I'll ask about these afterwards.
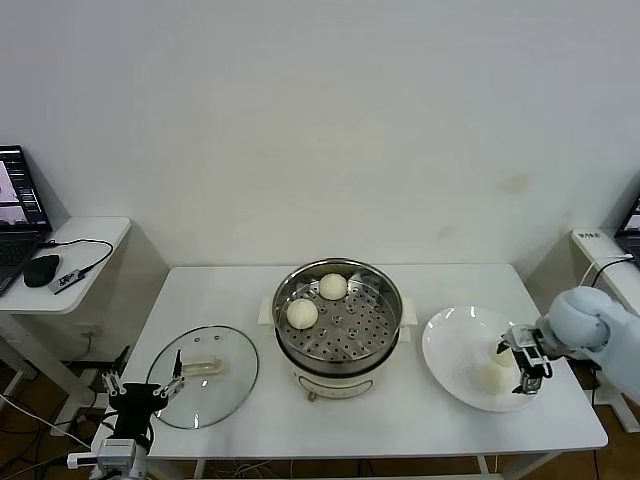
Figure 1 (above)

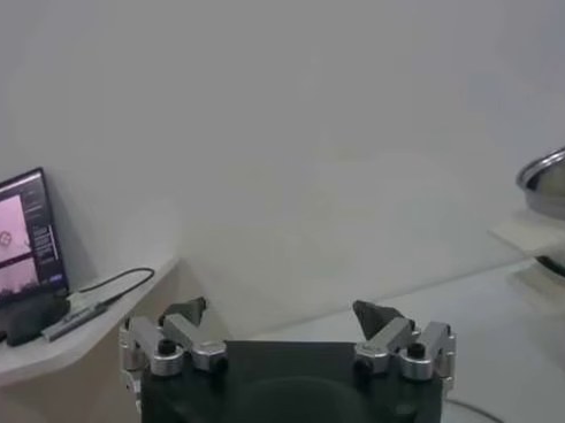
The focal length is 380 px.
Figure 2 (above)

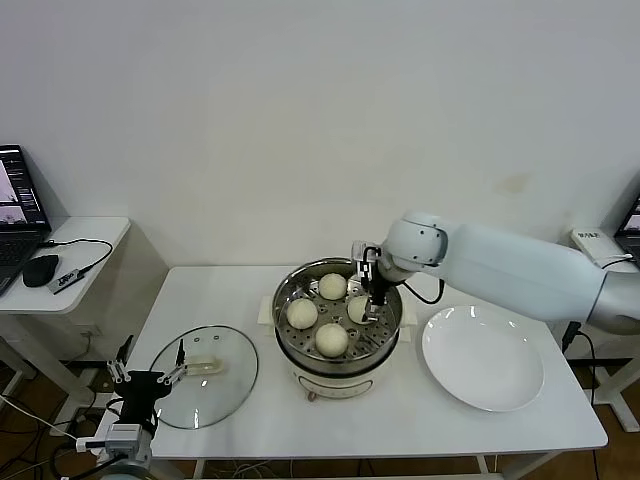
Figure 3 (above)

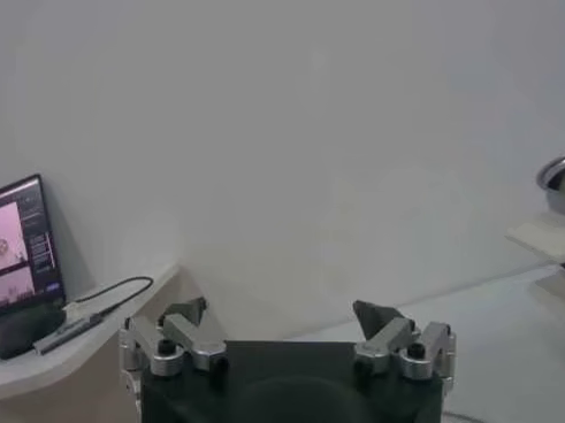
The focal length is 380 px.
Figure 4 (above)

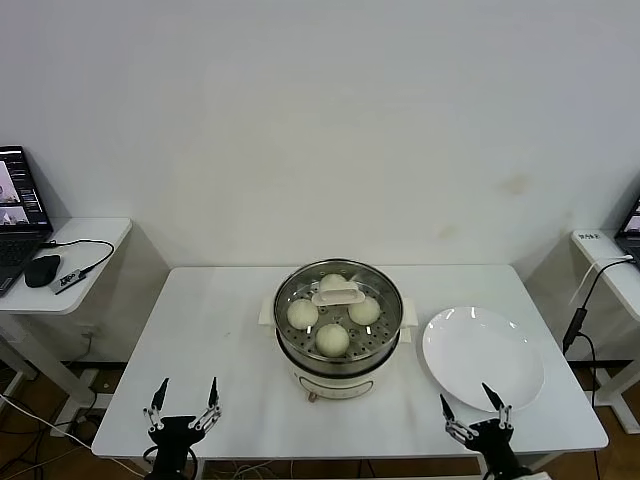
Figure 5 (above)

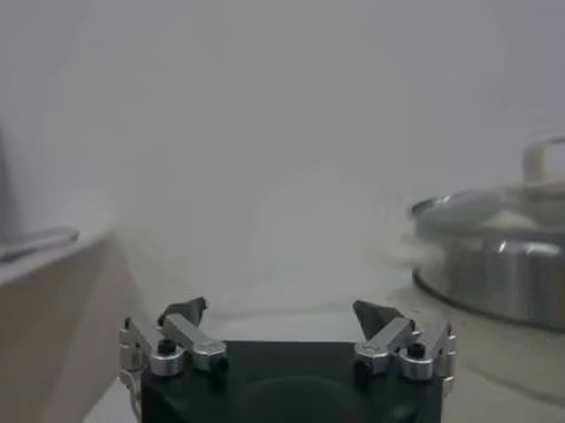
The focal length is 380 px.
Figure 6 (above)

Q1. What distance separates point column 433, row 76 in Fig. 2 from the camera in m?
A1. About 0.628 m.

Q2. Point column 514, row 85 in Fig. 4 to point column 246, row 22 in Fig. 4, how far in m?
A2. I get 0.438 m.

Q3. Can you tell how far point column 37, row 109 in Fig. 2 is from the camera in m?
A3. The camera is 0.722 m from point column 37, row 109 in Fig. 2.

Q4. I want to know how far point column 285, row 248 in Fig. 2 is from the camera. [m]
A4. 0.709 m.

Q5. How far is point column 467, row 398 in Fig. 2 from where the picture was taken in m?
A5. About 0.425 m.

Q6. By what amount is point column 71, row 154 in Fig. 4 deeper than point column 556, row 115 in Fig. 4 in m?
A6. It's 0.114 m farther away.

